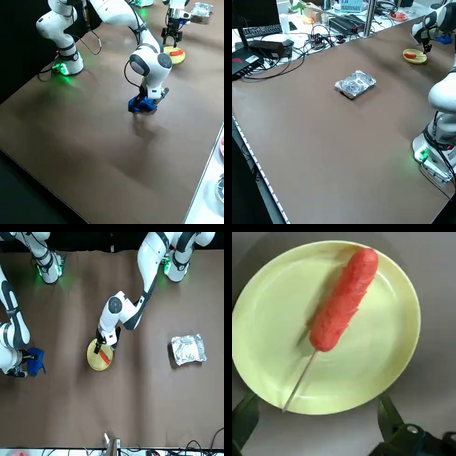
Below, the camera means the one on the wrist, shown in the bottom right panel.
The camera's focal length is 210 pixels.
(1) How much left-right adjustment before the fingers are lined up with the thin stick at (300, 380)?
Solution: 1.0 inches left
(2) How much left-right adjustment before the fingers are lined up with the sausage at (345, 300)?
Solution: 0.8 inches right
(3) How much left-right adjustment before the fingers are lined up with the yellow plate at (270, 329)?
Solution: 1.9 inches left
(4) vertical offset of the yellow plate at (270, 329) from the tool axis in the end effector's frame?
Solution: 1.9 inches up
